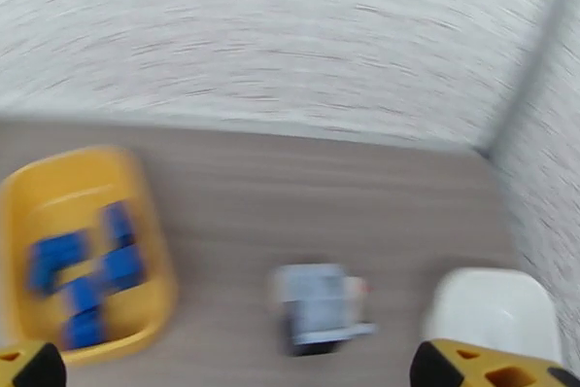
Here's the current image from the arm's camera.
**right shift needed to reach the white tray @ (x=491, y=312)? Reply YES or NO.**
YES

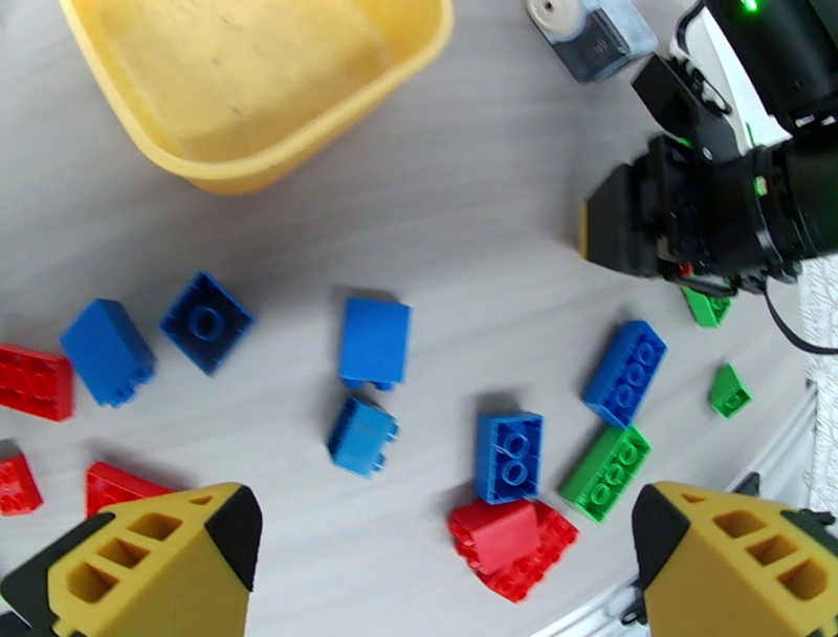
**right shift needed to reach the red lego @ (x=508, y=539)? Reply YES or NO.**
YES

